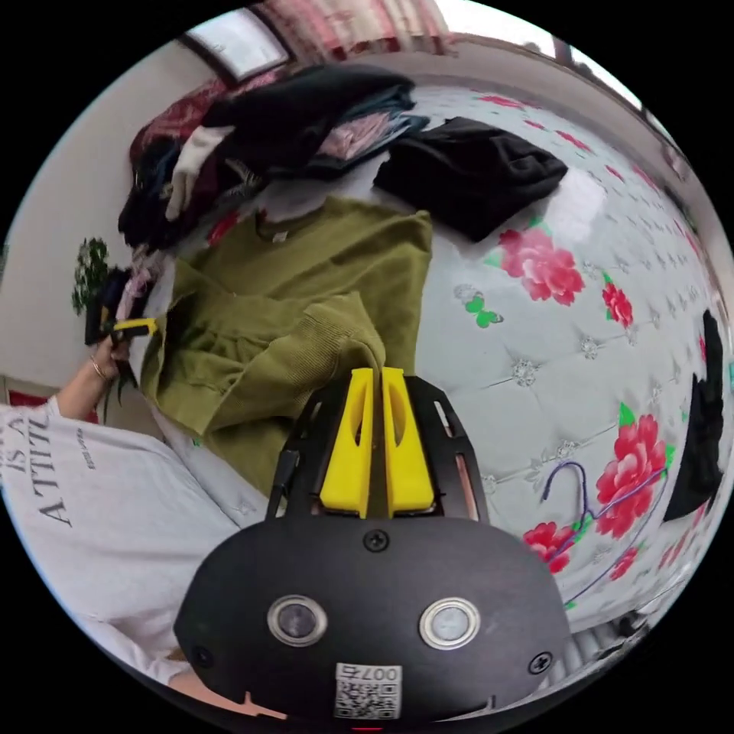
Input: Using depth, how far is the spot at (217,330) from the spot at (511,443)? (Unit: millimetres)
Output: 440
Input: So is the spot at (375,293) further from the camera than 180 millimetres, would you say? True or false?
Output: True.
Input: Let me know the depth of the spot at (418,368). (Unit: millimetres)
Output: 234
Input: Is the distance from the camera to the spot at (382,320) smaller than the distance from the camera to the spot at (362,199)? True or false?
Output: True.
Input: Along the viewing direction, how far away is the spot at (217,330)? (Unit: millimetres)
Output: 295
Input: what depth is the spot at (511,443) at
(Unit: millimetres)
Output: 196
Input: Estimate the camera's range to the spot at (493,492). (Unit: millimetres)
Output: 192
